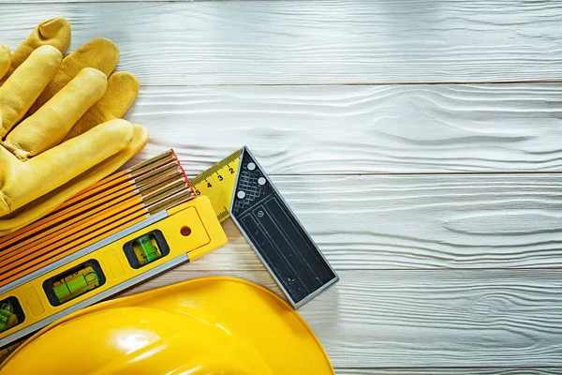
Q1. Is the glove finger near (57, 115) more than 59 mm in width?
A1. No.

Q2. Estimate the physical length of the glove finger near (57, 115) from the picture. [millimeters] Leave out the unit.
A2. 86

